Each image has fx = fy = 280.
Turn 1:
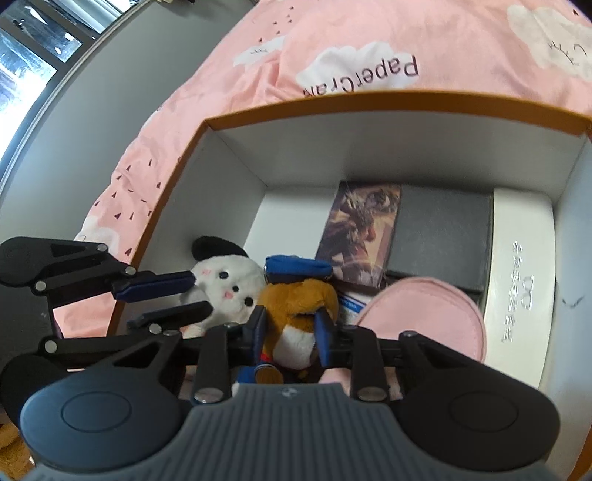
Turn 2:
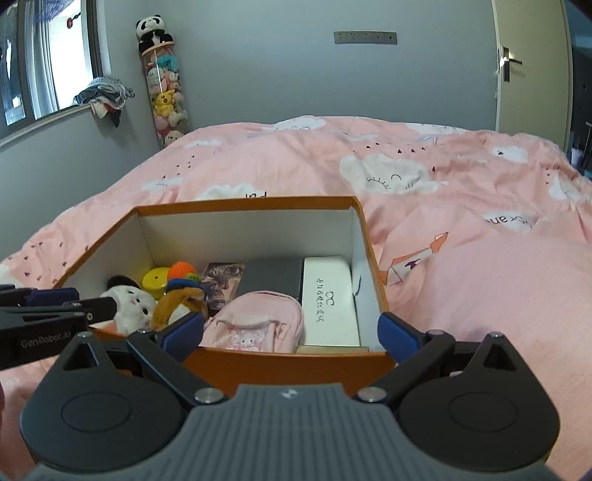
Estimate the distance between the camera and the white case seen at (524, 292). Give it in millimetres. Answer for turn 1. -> About 134 millimetres
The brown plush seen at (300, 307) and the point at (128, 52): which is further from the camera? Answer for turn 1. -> The point at (128, 52)
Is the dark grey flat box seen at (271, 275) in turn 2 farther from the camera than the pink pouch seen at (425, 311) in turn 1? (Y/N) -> Y
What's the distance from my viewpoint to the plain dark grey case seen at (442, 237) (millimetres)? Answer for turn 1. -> About 175 millimetres
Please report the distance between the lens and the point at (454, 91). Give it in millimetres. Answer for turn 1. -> About 116 millimetres
